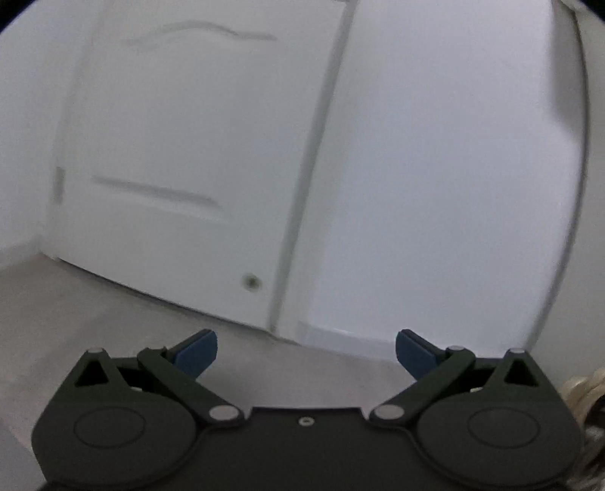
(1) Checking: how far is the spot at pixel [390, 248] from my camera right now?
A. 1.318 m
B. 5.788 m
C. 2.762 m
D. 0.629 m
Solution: D
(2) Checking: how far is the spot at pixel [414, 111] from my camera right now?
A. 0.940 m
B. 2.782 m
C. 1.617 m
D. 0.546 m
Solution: D
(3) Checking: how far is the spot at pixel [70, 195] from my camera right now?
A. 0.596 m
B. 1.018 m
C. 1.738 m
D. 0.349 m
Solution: A
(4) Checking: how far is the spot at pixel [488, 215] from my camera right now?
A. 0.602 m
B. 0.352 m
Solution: A
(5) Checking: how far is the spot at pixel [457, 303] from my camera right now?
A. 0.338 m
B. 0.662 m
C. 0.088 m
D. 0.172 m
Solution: B
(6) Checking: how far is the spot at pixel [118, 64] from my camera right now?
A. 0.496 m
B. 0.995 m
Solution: A
